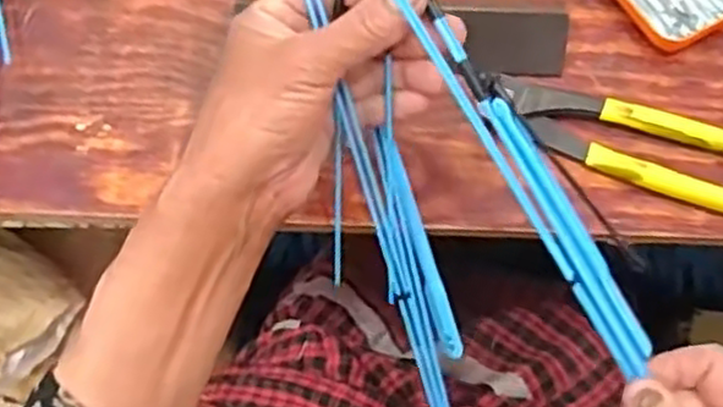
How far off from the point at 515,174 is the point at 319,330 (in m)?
0.301

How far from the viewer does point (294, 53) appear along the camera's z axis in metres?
0.342

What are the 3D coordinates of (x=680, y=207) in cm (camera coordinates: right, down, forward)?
(18.3, 0.2, 43.3)

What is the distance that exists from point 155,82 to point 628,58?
28.2cm

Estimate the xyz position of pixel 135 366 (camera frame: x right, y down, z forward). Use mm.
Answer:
(-93, 68, 349)

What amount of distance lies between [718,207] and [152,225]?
296 millimetres

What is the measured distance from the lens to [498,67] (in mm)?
471

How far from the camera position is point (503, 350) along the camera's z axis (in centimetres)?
63.4

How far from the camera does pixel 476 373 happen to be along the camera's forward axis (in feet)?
2.020

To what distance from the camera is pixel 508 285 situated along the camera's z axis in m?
0.711

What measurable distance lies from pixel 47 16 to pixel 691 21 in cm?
39.7

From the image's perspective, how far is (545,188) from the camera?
36.3 cm

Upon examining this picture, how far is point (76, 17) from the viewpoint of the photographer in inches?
20.02

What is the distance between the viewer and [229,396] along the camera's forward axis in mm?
627

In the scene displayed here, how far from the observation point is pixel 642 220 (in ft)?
1.392

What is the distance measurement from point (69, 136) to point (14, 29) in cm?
8.4

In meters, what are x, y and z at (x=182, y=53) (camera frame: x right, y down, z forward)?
(-0.103, -0.089, 0.487)
